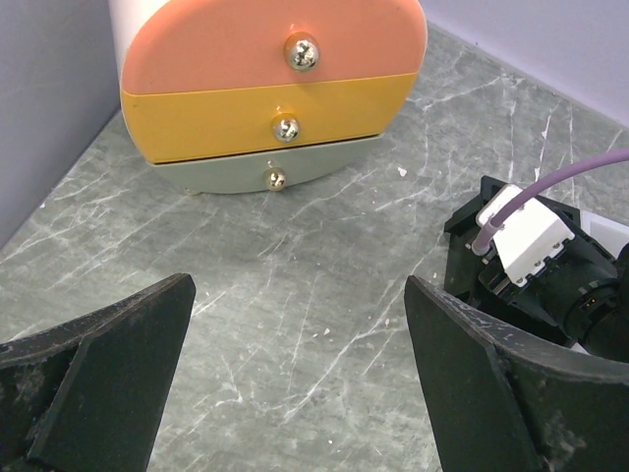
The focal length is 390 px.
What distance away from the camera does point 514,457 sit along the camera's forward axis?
7.5cm

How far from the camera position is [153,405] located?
0.397 ft

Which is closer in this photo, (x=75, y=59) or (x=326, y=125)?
(x=326, y=125)

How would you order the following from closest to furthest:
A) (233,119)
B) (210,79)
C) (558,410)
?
(558,410) < (210,79) < (233,119)

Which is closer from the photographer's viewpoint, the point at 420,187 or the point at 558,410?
the point at 558,410

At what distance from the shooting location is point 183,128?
28.3 centimetres

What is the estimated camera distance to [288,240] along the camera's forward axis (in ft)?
1.380

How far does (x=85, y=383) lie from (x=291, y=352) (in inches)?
12.10

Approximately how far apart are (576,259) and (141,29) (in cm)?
35.3

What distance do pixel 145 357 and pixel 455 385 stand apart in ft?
0.295

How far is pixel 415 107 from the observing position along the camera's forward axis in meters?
0.526

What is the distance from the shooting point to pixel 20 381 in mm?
68

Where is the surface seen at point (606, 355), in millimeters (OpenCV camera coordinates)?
(206, 82, 267)

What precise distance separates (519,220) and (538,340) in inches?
9.14

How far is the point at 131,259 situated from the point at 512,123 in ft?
1.760

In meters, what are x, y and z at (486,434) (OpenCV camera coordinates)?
(0.039, 0.044, 0.086)

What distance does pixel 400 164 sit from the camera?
487mm

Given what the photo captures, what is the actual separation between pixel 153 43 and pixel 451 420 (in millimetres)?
233

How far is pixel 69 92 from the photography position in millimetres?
373

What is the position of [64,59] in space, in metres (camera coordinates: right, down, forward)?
(-0.229, -0.164, 0.349)

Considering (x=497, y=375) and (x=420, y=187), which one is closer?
(x=497, y=375)

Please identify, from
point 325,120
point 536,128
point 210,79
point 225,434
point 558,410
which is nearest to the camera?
point 558,410

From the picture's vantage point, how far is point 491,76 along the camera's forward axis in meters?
0.581
